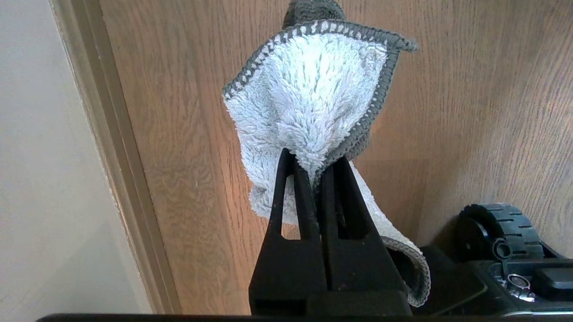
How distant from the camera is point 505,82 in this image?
0.45 m

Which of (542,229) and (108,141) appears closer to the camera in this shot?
(108,141)

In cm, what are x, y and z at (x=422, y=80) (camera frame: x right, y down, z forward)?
(21.2, -13.3, 45.4)

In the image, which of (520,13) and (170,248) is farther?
(170,248)

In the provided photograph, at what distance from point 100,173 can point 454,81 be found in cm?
55.0

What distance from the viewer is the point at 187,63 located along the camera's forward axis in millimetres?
438

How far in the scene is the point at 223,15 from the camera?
41.2cm

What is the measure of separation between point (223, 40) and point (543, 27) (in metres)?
0.47

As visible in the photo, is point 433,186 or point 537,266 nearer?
point 537,266

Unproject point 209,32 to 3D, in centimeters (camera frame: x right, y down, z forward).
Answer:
(-11.3, -19.3, 42.2)

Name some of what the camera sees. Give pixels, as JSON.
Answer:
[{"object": "cloth", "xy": [309, 94]}]

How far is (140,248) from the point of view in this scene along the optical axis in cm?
50.2

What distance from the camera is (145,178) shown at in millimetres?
512

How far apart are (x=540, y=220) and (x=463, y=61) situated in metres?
0.37

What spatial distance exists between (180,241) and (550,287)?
57.4 centimetres

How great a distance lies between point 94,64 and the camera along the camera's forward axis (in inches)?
15.15

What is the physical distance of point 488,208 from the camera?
0.48 m

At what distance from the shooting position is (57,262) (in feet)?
1.13
